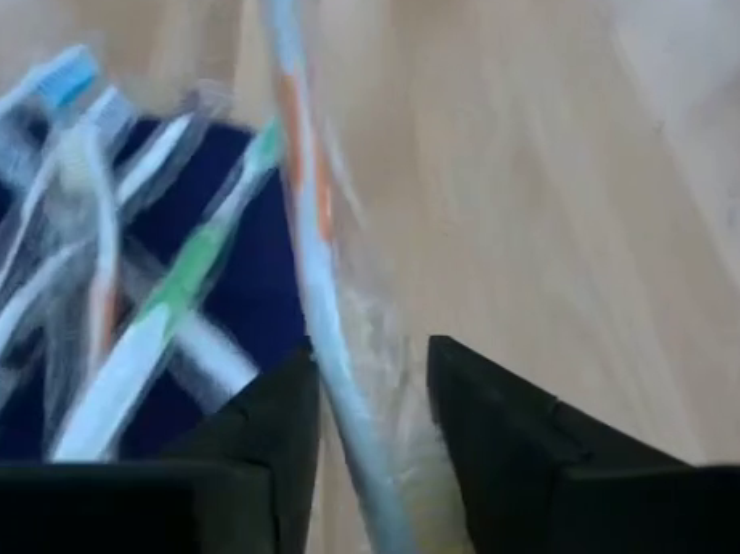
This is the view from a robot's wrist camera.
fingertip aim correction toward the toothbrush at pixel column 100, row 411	7.8 cm left, 4.1 cm down
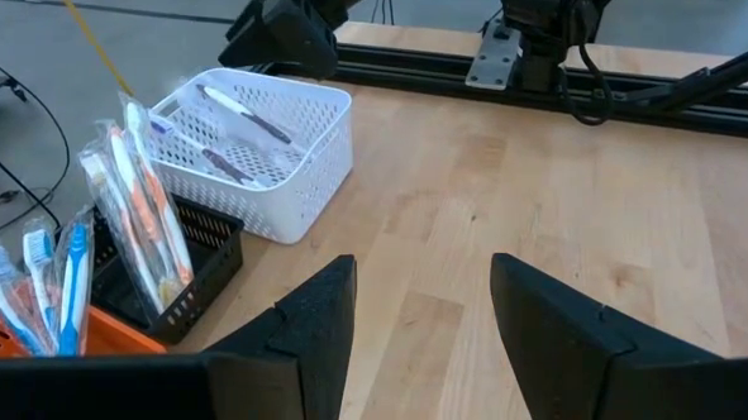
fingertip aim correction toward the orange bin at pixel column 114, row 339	20.5 cm left, 14.3 cm down
